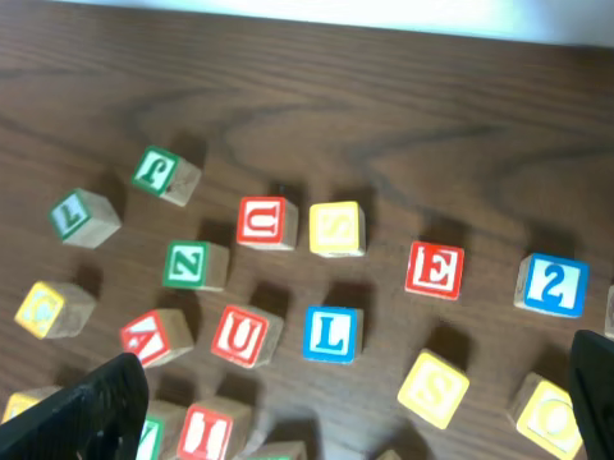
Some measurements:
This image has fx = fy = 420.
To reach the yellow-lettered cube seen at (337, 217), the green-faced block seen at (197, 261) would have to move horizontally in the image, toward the right.
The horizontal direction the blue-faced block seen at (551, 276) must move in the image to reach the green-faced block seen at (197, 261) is left.
